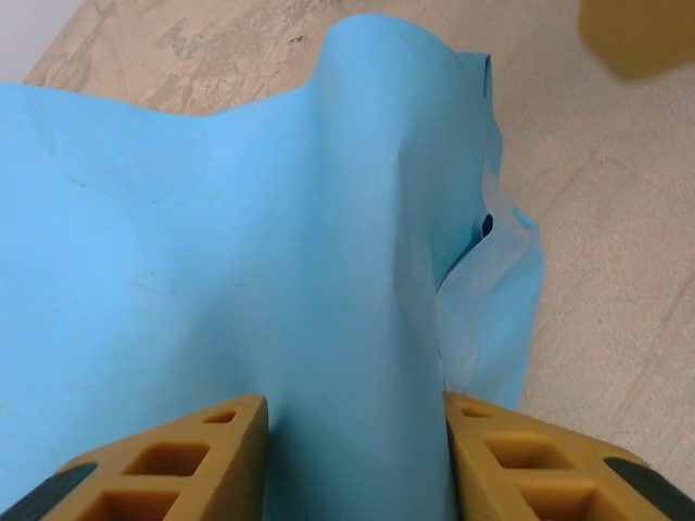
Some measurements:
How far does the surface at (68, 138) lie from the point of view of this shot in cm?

12.1 centimetres

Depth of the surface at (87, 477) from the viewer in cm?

6.1 centimetres

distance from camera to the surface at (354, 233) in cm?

8.1 centimetres

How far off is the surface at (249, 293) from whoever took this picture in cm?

10.4 centimetres

